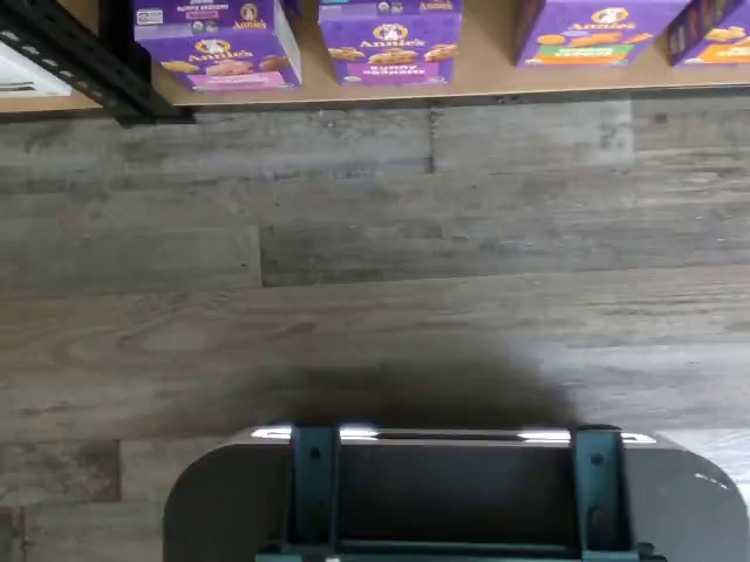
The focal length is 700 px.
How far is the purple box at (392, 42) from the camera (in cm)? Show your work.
True size ≈ 13.7 cm
Edge pixels: (326, 42), (457, 42)
Apparent size = 457 - 326 = 131 px
Depth = focal length · true size / apparent size = 700 · 13.7 / 131 = 73.2 cm
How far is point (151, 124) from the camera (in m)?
0.969
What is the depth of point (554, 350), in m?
0.932
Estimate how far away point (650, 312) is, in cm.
92.9
